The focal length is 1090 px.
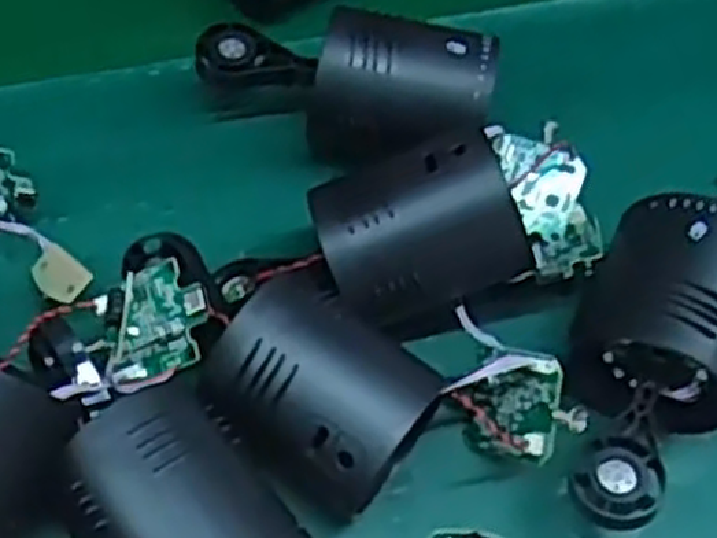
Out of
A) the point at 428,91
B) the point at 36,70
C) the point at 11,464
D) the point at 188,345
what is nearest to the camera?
the point at 11,464

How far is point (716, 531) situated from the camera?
1.290 feet

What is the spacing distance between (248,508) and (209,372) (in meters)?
0.049

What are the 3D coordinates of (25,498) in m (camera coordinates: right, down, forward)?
(-0.100, 0.069, 0.321)

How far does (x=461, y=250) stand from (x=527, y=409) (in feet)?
0.189

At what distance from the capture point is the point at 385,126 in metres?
0.416

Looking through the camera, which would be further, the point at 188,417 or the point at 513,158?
the point at 513,158

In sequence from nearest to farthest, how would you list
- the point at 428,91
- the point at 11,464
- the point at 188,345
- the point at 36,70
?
the point at 11,464 → the point at 188,345 → the point at 428,91 → the point at 36,70

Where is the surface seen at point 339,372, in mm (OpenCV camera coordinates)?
(-6, 32, 342)

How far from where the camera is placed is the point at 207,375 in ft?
1.147

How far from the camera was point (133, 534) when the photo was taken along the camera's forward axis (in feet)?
1.015

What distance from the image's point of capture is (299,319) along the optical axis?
1.136 ft

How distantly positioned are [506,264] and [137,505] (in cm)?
15.6

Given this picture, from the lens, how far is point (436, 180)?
374 millimetres

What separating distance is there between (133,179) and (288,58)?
0.081 m

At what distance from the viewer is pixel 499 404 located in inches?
15.06

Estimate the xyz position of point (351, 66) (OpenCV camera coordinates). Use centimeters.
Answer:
(-0.3, -7.6, 40.9)

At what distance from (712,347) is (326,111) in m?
0.160

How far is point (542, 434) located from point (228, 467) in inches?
4.36

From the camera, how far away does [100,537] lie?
313mm

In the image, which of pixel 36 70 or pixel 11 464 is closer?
pixel 11 464

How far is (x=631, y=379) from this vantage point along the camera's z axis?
1.294ft

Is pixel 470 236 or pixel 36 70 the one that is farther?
pixel 36 70
